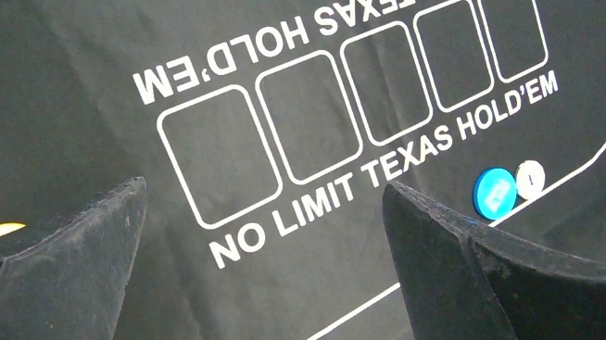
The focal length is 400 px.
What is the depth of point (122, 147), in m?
0.276
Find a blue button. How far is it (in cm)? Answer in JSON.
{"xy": [496, 185], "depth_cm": 38.4}
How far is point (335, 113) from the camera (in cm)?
32.9
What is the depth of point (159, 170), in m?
0.285
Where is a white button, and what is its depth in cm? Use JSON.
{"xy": [531, 174], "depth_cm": 40.4}
